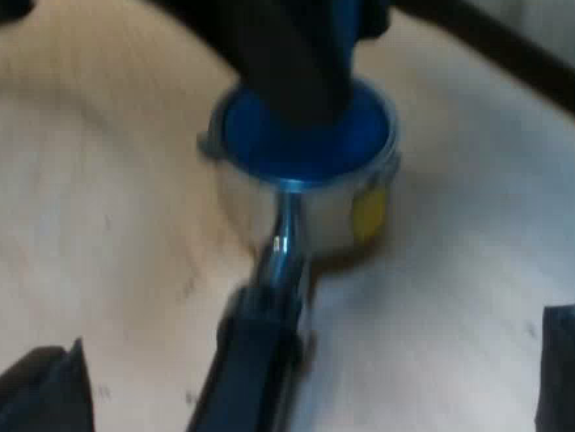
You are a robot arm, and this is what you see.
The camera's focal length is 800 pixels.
Q: Where along the depth axis is the point at (491, 233), counting from the camera?
A: Around 26.8 centimeters
Q: Now find how far the point at (491, 233) is from the point at (335, 121).
A: Around 8.4 centimeters
Q: How far away from the viewer does the point at (341, 1) sit?
A: Around 20.5 centimeters
Q: How do the point at (335, 121) and the point at (114, 289) compare, which is closer to the camera?
A: The point at (335, 121)
Q: How much distance separates the camera from the point at (249, 32)?
A: Around 19.2 centimeters
Q: Has the point at (398, 389) got more than 17 centimeters of space between it and the camera? Answer yes or no.
A: Yes
Q: Tell me the distance between the camera and the point at (308, 282).
A: Around 25.2 centimeters
